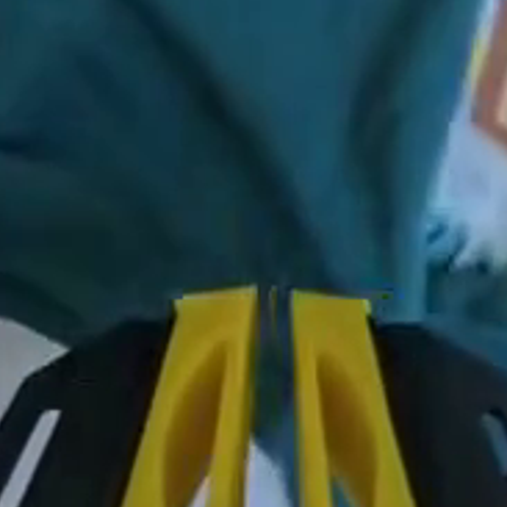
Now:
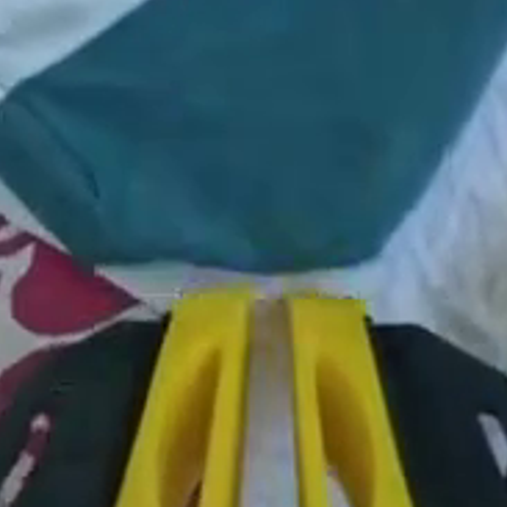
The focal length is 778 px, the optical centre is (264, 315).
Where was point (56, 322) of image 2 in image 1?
out of view
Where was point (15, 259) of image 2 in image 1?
out of view
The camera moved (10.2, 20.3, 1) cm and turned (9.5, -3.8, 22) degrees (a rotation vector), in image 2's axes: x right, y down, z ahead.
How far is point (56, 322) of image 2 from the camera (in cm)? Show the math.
Match in image 1: out of view, so can't triangulate
Depth by eye ≈ 19.9 cm
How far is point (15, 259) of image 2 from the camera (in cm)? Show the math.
Match in image 1: out of view, so can't triangulate
Depth by eye ≈ 20.4 cm
